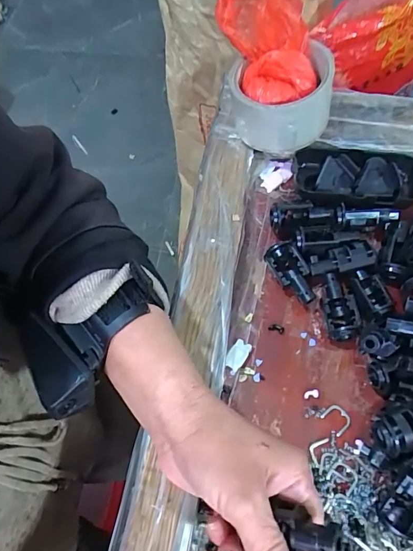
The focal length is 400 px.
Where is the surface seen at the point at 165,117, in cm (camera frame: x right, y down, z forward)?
(-14.4, -56.2, 145.5)

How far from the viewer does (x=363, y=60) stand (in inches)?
25.06

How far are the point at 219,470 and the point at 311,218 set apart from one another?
227 millimetres

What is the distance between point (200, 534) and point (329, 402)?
126mm

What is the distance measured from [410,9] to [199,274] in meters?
0.550

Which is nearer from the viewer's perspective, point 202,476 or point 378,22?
point 202,476

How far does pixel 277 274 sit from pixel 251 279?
2.4cm

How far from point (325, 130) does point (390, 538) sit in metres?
0.323

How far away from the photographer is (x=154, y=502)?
25.0cm

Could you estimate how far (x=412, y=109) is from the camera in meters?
0.377

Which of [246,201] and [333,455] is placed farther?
[246,201]

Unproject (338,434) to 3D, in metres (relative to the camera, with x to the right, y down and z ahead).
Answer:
(0.095, 0.114, 0.280)

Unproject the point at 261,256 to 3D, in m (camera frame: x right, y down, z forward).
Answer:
(0.047, -0.016, 0.345)

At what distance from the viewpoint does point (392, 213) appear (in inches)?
13.46

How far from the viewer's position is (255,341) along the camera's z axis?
31.1 cm

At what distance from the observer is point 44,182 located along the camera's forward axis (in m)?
0.250

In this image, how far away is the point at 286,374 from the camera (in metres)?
0.300

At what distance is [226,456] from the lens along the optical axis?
0.194m

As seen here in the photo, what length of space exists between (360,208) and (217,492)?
25.0cm

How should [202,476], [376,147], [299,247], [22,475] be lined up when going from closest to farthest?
1. [202,476]
2. [22,475]
3. [299,247]
4. [376,147]

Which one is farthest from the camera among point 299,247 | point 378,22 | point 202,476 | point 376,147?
point 378,22

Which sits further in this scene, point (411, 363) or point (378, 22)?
point (378, 22)

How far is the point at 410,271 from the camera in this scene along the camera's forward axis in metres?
0.317
